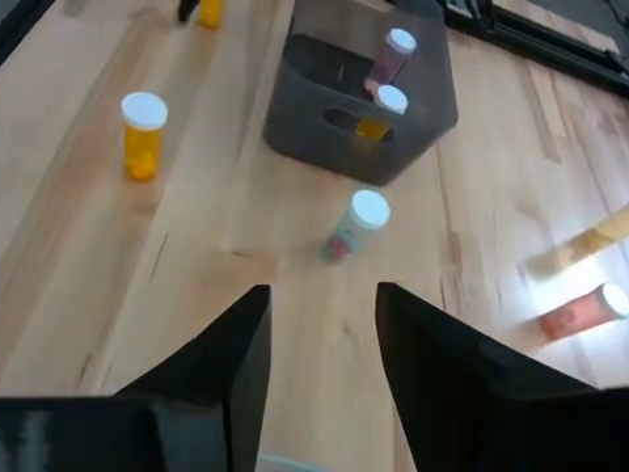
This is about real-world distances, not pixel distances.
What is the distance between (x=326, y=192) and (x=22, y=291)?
8.65 inches

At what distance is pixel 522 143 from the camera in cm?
48.9

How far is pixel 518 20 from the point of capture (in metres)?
0.618

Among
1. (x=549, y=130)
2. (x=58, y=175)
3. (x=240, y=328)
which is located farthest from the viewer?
(x=549, y=130)

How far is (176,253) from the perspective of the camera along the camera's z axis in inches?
10.75

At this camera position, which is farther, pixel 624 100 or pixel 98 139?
pixel 624 100

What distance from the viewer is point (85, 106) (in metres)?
0.306

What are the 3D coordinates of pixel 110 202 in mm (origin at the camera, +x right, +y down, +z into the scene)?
(-135, -22, 275)

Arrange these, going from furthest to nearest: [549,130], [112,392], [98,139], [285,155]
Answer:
[549,130], [285,155], [98,139], [112,392]

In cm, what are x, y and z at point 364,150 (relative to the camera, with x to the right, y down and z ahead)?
(3.9, -6.7, 33.4)

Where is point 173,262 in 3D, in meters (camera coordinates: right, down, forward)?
(-0.090, 0.017, 0.269)

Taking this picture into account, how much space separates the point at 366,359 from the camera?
28.3 cm

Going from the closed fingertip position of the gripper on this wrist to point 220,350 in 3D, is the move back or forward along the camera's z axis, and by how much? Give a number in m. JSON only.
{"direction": "back", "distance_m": 0.041}

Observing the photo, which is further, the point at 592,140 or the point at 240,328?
the point at 592,140

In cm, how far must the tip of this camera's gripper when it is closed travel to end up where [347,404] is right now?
17.6

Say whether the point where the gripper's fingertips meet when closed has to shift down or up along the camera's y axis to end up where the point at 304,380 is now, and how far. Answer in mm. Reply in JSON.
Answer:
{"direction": "down", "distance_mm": 71}

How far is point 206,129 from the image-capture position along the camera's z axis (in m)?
0.337

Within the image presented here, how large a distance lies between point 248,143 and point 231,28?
5.96 inches

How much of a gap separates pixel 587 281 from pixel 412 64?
0.262 meters

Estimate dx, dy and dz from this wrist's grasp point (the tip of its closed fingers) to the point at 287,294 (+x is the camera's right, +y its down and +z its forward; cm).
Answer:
(-2.3, 2.1, 17.7)

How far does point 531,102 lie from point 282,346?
0.470 meters

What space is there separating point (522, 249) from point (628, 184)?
0.785 feet

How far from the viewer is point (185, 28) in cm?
39.2

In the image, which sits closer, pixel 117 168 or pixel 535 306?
pixel 117 168

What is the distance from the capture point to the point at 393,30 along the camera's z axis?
0.386 metres

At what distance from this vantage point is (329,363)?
0.892 feet

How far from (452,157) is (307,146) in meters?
0.172
